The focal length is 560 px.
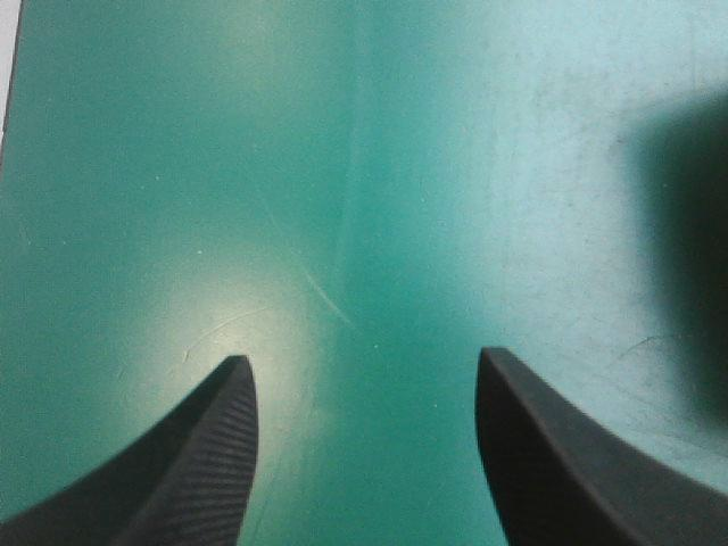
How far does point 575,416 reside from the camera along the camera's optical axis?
88 mm

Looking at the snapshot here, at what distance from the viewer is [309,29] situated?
0.963 ft

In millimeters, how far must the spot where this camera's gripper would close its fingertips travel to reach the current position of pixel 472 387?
154

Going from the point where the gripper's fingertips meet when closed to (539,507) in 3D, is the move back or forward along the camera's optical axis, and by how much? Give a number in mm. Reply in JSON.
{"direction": "back", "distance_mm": 37}

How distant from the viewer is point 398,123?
28.1cm

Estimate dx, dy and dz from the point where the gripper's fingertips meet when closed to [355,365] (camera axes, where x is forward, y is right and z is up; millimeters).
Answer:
(152, -4, -27)

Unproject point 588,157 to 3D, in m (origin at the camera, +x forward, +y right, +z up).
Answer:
(0.264, 0.107, 0.041)

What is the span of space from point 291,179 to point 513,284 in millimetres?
121

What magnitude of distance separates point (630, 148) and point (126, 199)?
252mm

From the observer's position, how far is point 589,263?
0.26 metres

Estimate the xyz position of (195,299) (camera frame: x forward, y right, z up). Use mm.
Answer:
(289, -84, -28)

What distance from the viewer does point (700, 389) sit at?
0.25 meters

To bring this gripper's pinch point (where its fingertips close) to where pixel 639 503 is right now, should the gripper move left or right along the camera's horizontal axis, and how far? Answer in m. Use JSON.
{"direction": "right", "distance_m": 0.030}

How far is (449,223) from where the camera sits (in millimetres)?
271

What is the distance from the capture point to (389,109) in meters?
0.28

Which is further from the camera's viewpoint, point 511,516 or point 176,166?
point 176,166

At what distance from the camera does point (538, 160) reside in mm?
267

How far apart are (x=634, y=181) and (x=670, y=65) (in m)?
0.06

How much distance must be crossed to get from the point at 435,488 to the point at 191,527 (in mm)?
202

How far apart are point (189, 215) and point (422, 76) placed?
139mm

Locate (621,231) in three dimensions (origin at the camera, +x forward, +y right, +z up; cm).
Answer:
(25.8, 11.9, 0.6)

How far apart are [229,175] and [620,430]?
0.726 feet

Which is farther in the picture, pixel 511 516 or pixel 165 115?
pixel 165 115

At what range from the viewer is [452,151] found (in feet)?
0.90
